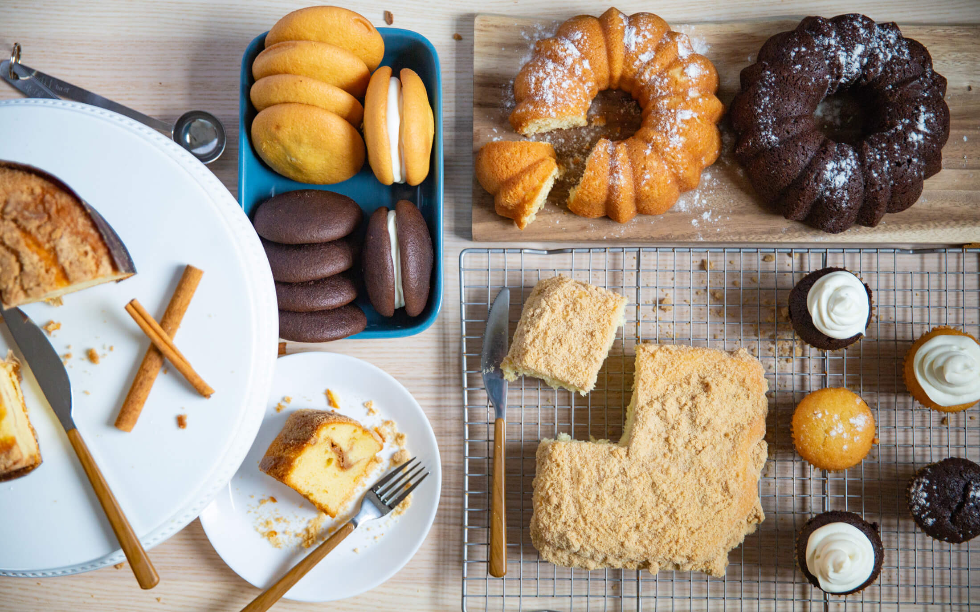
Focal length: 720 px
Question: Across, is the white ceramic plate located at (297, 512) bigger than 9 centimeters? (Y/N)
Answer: Y.

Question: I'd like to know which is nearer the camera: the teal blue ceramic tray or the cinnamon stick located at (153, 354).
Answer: The cinnamon stick.

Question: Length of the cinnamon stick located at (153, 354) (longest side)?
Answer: 11.9 centimeters.

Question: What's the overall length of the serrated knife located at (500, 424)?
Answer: 24.4 centimeters.

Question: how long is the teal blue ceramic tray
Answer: 28.4 centimeters.

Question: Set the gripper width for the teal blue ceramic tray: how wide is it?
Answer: 17.6 centimeters.

